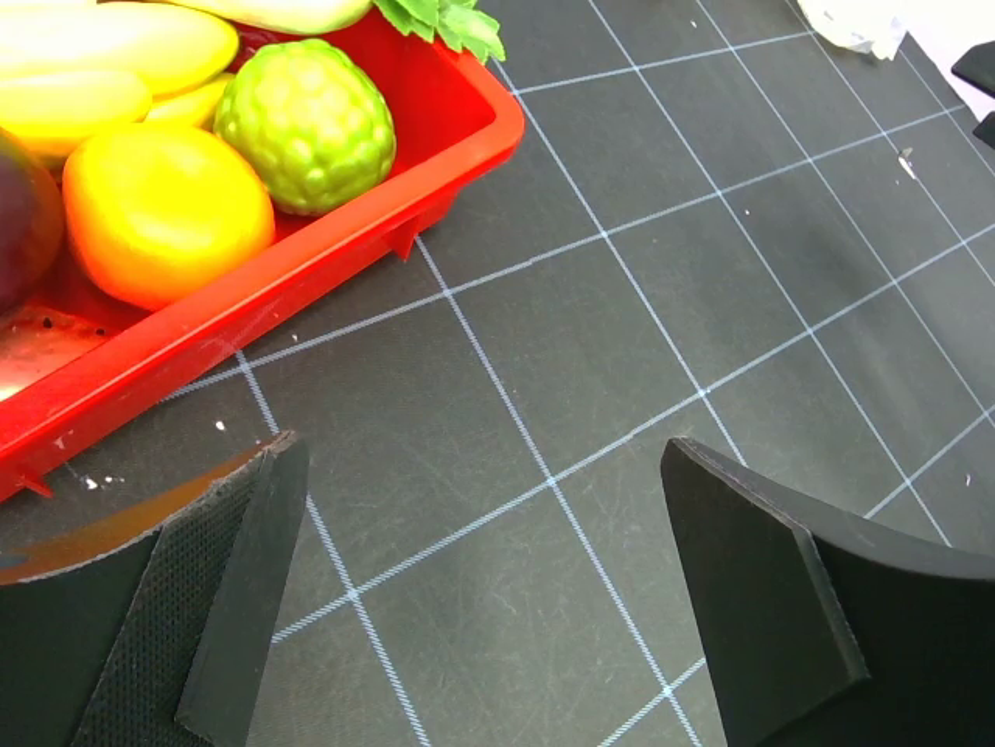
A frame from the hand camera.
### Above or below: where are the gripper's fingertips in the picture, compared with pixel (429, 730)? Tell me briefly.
In the picture, the gripper's fingertips are above pixel (429, 730).

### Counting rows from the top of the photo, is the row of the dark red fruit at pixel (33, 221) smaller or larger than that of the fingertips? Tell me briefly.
The row number is smaller for the dark red fruit at pixel (33, 221).

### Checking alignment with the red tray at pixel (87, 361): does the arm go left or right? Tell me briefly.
Left.

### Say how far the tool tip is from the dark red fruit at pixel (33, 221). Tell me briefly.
162 mm from the fingertips.

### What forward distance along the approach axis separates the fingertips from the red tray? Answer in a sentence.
I'd say 34 mm.

